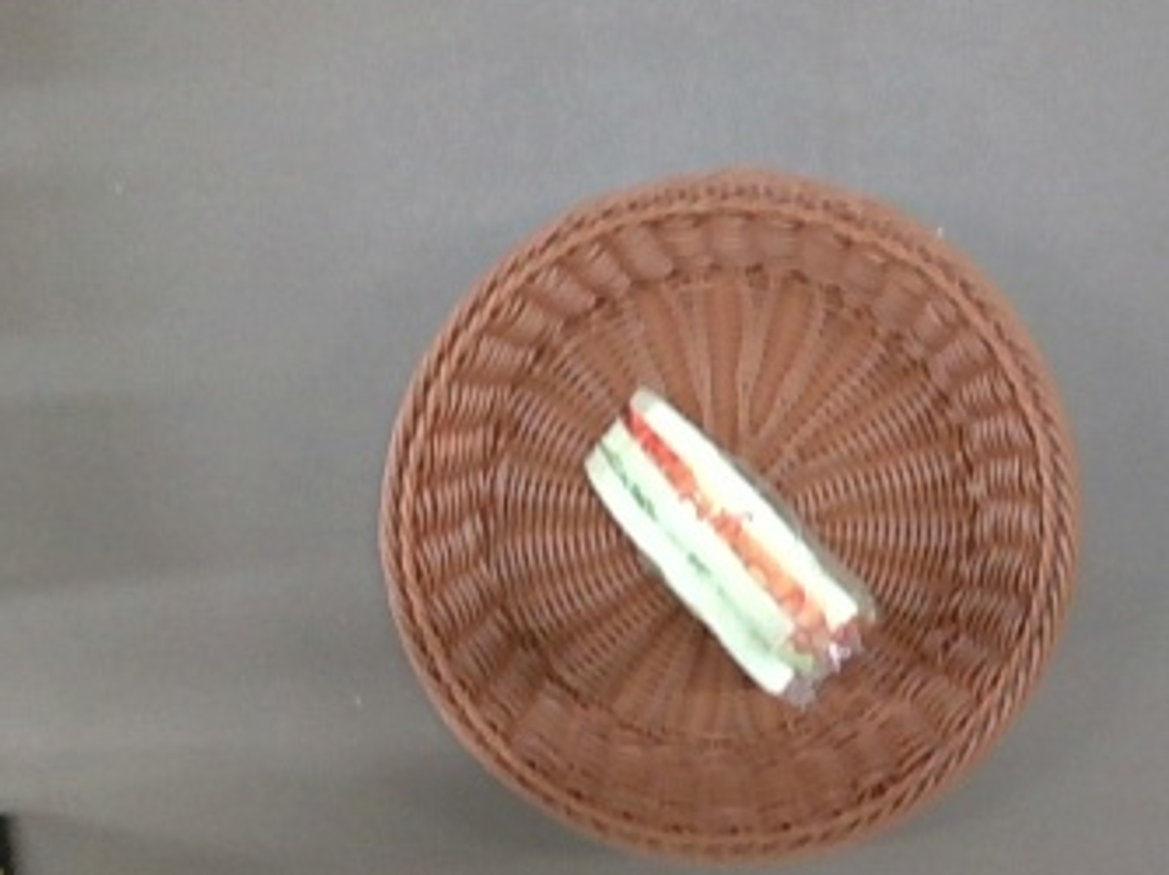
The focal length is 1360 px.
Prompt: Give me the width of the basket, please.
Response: Approx. 29 centimetres.

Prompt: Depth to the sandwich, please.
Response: Approx. 53 centimetres.

